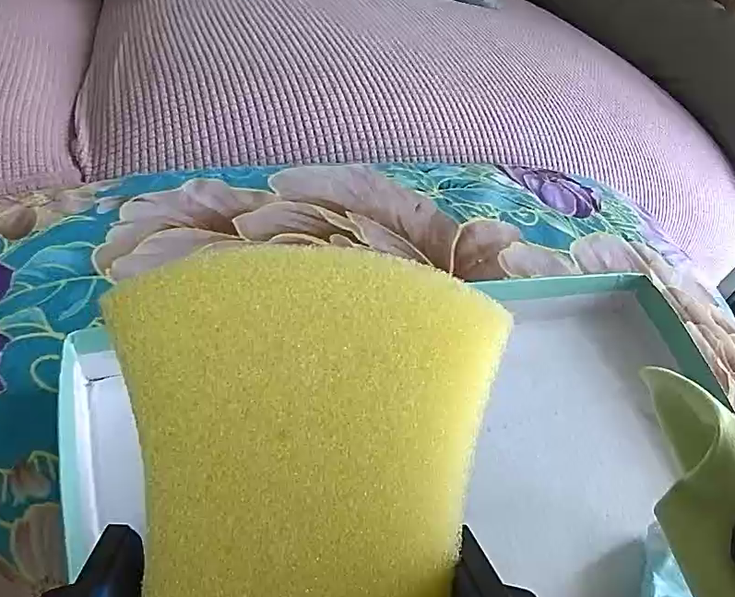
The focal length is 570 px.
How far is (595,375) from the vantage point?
0.269m

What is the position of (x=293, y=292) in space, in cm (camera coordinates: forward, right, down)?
(9.4, -1.2, -0.1)

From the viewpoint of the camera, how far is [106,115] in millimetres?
390

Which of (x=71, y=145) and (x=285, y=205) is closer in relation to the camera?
(x=285, y=205)

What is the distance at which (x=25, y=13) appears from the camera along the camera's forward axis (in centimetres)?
49.7

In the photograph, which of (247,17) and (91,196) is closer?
(91,196)

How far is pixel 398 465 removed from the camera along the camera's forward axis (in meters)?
0.095

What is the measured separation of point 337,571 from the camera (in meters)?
0.089

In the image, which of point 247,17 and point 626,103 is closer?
point 247,17

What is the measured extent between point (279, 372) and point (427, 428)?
0.028m

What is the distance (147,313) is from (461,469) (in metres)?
0.063

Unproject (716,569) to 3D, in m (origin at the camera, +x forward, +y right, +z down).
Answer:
(0.126, 0.103, 0.070)

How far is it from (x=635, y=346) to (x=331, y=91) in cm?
28.4

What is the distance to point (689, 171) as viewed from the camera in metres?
0.566

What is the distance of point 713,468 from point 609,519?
9.3 cm

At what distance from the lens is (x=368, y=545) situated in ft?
0.298

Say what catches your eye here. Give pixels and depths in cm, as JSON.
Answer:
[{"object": "green cloth", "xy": [720, 477], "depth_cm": 13.4}, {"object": "yellow sponge", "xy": [302, 485], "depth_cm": 8.9}]

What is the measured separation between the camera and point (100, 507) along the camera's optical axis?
17.5 cm
